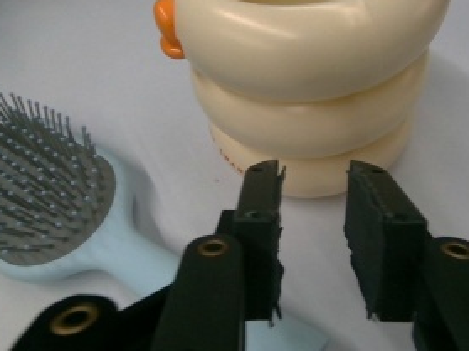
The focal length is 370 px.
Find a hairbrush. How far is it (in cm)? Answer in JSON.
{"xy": [26, 193], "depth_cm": 16.8}
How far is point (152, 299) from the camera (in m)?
0.068
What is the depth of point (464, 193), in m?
0.174
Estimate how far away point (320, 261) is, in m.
0.163
